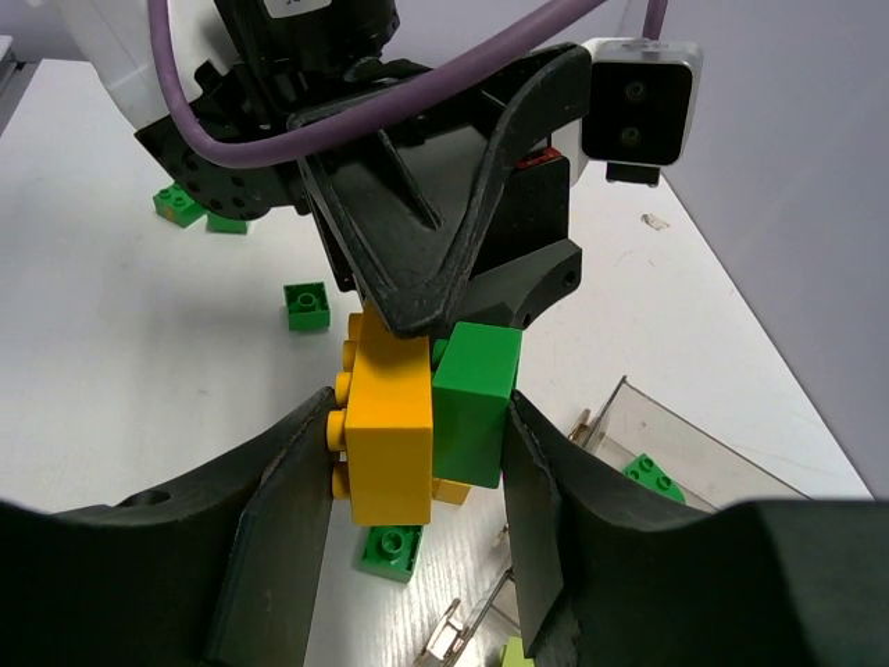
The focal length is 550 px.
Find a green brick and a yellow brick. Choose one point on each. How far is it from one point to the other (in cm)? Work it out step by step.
Green brick: at (475, 403), depth: about 12.9 cm
Yellow brick: at (389, 431), depth: about 11.6 cm
Gap across the image: about 2.0 cm
Depth gap = 12.9 - 11.6 = 1.3 cm
Total distance = sqrt(gap across the image^2 + depth gap^2) = sqrt(2.0^2 + 1.3^2) = 2.4 cm
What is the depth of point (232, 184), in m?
0.264
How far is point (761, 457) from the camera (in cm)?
42.5
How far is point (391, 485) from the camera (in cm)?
12.5
